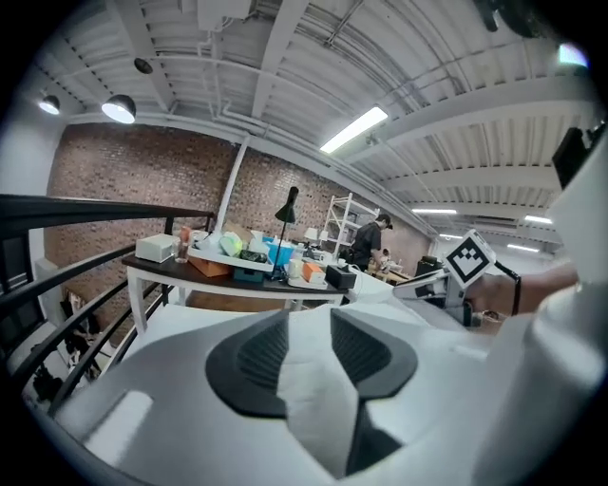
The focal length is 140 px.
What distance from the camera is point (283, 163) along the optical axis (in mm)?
2722

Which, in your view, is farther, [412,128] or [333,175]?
[333,175]

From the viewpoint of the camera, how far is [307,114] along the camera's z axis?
1.98m

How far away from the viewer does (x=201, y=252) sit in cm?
50.7

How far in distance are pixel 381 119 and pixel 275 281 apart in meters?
1.79

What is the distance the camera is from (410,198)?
13.281 ft

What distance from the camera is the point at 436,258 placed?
254.5cm

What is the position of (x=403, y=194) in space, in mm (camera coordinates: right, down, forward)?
(2959, -1429, 3900)

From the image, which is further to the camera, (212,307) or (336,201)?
(336,201)

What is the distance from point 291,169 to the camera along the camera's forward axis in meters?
2.80

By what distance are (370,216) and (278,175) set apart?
8.490 feet

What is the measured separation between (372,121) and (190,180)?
2.94 meters

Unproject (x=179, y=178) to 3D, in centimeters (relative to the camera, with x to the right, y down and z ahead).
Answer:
(-232.0, -110.0, 196.0)

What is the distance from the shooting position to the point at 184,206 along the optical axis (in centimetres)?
207.8

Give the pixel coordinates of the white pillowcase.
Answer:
[306, 407]

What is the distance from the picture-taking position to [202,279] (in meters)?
0.52

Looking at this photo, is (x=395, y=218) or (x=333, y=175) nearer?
(x=333, y=175)

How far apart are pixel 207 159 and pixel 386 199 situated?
4533mm
